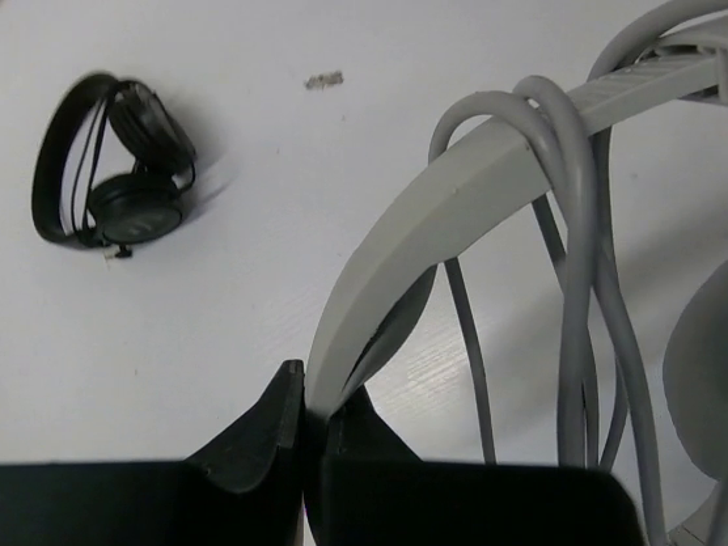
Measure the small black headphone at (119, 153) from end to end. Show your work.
Real size ≈ 13.1 cm
Edges: (99, 247), (135, 80)
Apparent size = √((135 − 99)² + (247 − 80)²) = 171 px
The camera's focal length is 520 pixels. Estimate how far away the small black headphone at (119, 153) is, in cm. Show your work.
Depth = focal length × real size / apparent size = 520 × 13.1 / 171 = 39.8 cm
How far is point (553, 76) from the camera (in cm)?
34.0
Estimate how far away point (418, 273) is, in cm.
9.0
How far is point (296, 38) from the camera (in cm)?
40.7
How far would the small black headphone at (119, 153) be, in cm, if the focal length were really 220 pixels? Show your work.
Depth = focal length × real size / apparent size = 220 × 13.1 / 171 = 16.9 cm
